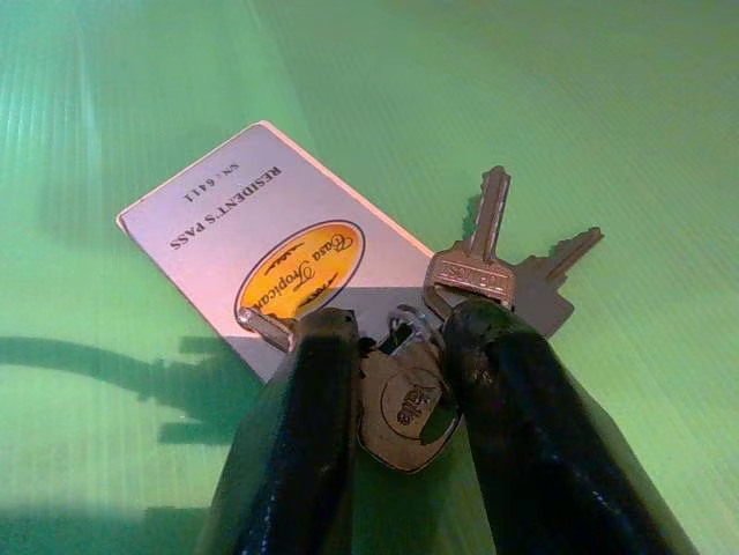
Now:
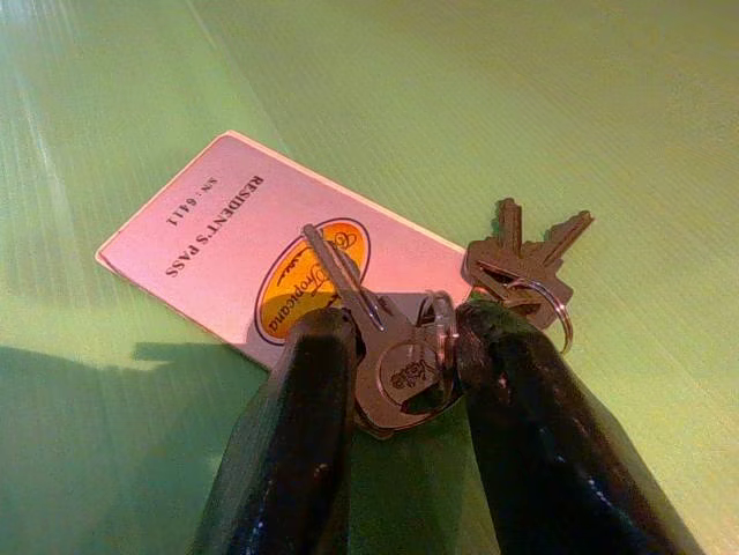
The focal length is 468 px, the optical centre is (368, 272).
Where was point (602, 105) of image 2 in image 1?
[640, 122]
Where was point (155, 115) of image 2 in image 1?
[193, 88]
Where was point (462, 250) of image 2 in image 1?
moved
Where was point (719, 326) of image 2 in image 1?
[718, 362]
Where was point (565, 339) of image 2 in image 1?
hidden
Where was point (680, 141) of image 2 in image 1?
[719, 167]
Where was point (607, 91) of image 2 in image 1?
[649, 108]
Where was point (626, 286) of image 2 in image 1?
[624, 307]
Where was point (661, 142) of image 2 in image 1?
[696, 166]
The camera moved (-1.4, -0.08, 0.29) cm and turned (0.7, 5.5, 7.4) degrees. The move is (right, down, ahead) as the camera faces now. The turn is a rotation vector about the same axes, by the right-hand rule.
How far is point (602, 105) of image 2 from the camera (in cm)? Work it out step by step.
Same point in image 1: (640, 122)
Lens distortion: small
With the camera's turn undone = (640, 122) rotated by (-0.7, -5.5, -7.4) degrees = (562, 106)
Disparity in x = 562 - 602 = -40 px
Pixels from centre = 562 - 368 = 194 px
Depth = (focal length * move right - pixels from centre * move ahead) / disparity = (468 * (-1.4) - 194 * 0.29) / (-40) = (-655.2 - 56.26) / (-40) = -711.46 / (-40) = 17.8 cm
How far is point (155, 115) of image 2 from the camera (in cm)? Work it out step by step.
Same point in image 1: (193, 88)
Lens distortion: small
With the camera's turn undone = (193, 88) rotated by (-0.7, -5.5, -7.4) degrees = (118, 114)
Disparity in x = 118 - 155 = -37 px
Pixels from centre = 118 - 368 = -250 px
Depth = (focal length * move right - pixels from centre * move ahead) / disparity = (468 * (-1.4) - (-250) * 0.29) / (-37) = (-655.2 - (-72.5)) / (-37) = -582.7 / (-37) = 15.7 cm
